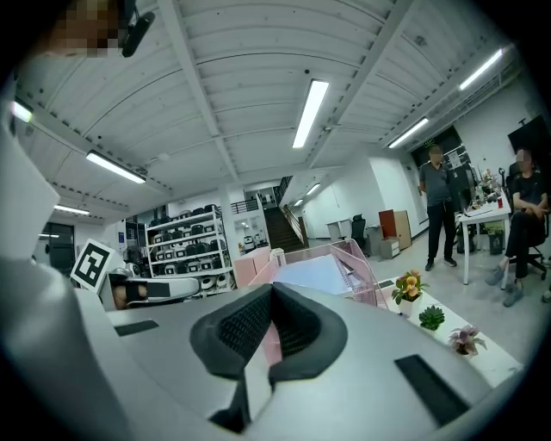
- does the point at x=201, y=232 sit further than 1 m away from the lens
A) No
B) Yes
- B)
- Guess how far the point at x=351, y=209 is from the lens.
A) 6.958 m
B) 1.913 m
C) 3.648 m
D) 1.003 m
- C)
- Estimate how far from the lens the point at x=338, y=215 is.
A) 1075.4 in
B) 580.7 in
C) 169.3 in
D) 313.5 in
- C)
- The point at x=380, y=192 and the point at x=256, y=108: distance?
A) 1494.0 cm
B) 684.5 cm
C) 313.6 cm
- C)
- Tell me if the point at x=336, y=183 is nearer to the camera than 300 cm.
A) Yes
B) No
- B)
